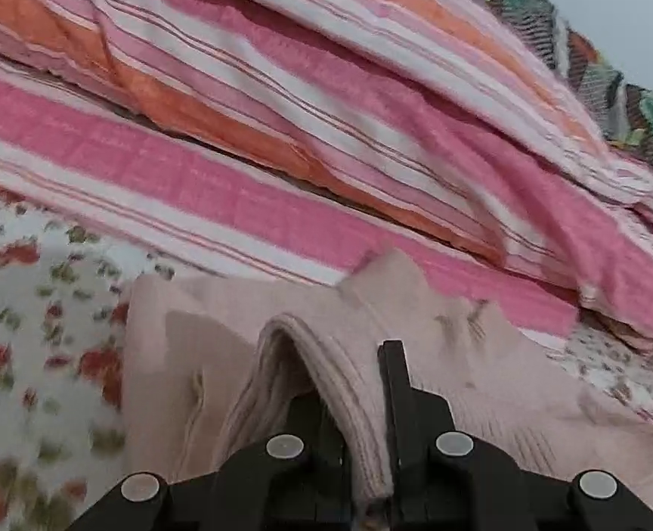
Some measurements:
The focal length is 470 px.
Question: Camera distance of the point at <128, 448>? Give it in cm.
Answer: Its depth is about 16.1cm.

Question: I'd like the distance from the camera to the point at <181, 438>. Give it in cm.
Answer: Looks like 16.8cm.

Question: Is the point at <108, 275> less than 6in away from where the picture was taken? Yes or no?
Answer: No

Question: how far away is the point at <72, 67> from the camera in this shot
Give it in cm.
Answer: Maybe 28.1cm.

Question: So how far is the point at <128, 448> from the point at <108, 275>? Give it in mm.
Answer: About 107mm apart.

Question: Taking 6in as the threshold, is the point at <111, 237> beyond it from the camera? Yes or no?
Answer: Yes

